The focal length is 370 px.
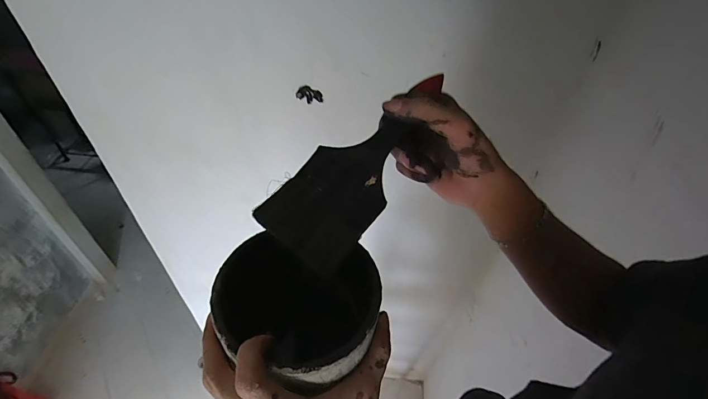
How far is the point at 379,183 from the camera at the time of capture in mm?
286

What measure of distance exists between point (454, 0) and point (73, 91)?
1157mm

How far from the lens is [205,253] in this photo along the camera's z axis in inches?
64.88

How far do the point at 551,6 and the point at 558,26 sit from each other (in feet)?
0.31

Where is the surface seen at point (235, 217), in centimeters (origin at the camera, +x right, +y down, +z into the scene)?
(-48.7, 7.4, 151.7)

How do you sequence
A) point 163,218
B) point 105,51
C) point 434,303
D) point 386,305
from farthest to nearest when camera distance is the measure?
point 386,305
point 434,303
point 163,218
point 105,51

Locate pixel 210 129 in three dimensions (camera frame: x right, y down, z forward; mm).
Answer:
(-478, -232, 1233)

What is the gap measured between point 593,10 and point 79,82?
4.767ft

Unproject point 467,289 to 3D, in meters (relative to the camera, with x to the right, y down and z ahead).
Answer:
(0.521, 0.413, 1.705)

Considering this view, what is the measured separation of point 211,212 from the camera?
1.50 metres

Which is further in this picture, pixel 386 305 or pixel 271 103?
pixel 386 305

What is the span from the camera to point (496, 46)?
3.636 feet

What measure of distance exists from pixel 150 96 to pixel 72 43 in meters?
0.23

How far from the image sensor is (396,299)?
6.816 ft

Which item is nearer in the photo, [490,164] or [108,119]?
[490,164]

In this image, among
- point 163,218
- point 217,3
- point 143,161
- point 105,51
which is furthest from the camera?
point 163,218

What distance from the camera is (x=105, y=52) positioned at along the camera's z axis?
105.3 cm

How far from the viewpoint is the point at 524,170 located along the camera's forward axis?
123.3cm

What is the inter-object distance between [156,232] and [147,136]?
0.51 m

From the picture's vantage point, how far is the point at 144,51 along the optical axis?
104.8cm

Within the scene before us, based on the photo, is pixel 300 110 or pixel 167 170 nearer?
pixel 300 110

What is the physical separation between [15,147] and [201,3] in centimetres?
197.5

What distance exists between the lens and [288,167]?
1294 mm
